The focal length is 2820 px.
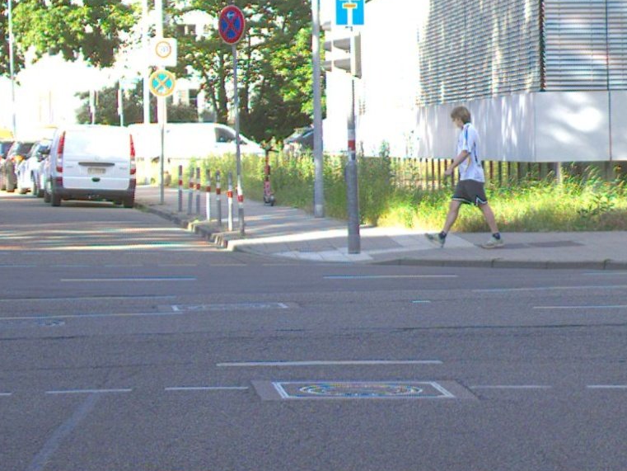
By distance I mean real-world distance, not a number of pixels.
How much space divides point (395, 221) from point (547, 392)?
28314mm

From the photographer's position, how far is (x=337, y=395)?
54.7 feet

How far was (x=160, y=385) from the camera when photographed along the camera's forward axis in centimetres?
1733

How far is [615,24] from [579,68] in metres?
0.95

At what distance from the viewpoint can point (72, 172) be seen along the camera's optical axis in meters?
66.8

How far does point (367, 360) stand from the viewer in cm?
1916

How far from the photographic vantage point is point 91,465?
1334 cm

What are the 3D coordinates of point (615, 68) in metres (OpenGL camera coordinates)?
(5.04, 2.77, -46.91)

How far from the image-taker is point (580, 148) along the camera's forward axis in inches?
1842

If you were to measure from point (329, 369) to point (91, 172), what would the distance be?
4499cm

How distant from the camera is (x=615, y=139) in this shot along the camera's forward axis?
4683 centimetres

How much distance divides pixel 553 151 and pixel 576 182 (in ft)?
23.5

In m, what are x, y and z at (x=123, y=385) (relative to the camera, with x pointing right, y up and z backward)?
(-1.16, -0.91, -17.36)

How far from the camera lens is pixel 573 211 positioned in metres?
41.0

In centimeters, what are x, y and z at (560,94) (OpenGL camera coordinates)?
(411, 232, -4671)

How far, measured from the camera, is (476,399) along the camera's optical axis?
53.3 feet
